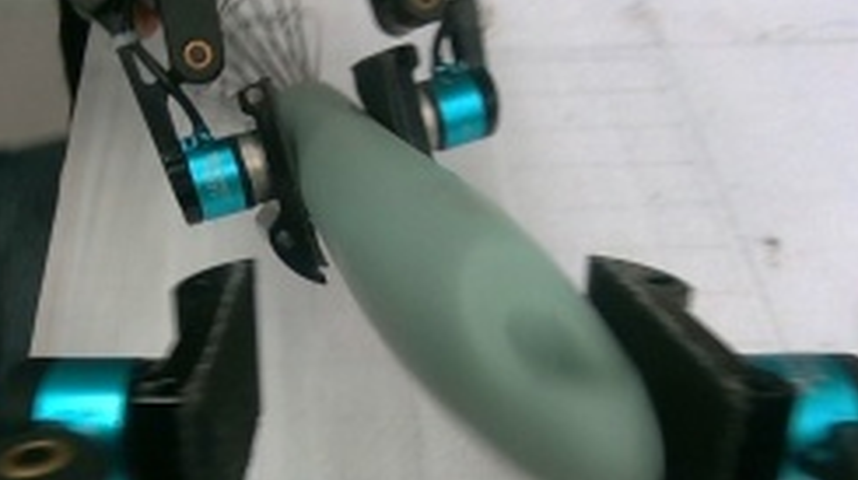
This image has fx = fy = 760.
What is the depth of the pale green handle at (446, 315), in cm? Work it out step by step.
Real span ≈ 2.0 cm
Opposite edges: (402, 360), (526, 237)
Apparent span = √((526 - 402)² + (360 - 237)²) = 175 px
Distance = focal length × real span / apparent span = 760 × 2.0 / 175 = 8.7 cm
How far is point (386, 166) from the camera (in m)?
0.102
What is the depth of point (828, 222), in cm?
27.8
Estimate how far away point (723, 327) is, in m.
0.254
